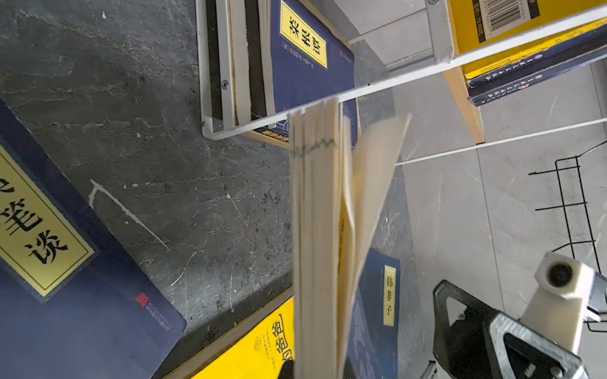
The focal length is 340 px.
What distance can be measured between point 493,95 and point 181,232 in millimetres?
269

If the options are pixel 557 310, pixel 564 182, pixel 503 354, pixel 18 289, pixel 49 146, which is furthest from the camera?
pixel 564 182

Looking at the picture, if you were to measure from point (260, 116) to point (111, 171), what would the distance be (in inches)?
4.73

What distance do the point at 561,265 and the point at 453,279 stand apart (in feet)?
2.004

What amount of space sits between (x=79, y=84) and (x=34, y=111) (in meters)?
0.033

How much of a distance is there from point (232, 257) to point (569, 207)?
2.523 feet

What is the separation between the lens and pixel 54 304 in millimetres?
180

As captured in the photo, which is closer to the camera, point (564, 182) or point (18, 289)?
point (18, 289)

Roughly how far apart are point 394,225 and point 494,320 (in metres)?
0.518

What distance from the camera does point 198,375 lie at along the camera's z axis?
236mm

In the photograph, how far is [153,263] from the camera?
245 millimetres

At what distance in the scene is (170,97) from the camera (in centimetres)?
27.9

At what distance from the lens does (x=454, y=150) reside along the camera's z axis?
873 millimetres

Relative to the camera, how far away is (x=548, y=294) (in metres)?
0.286

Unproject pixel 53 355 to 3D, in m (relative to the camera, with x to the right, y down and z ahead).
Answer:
(-0.125, 0.078, 0.177)

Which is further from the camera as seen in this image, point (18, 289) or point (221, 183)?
point (221, 183)

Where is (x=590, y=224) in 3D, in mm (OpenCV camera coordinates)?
(616, 71, 698)

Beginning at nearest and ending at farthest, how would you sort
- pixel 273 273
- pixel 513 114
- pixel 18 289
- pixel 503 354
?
pixel 18 289 → pixel 503 354 → pixel 273 273 → pixel 513 114

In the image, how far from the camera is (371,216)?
0.083 m

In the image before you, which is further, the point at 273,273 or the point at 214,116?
the point at 273,273

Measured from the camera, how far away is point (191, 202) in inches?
11.06

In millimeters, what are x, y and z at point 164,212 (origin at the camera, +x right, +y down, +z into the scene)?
(-103, 16, 258)

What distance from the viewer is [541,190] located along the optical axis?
75.4 centimetres
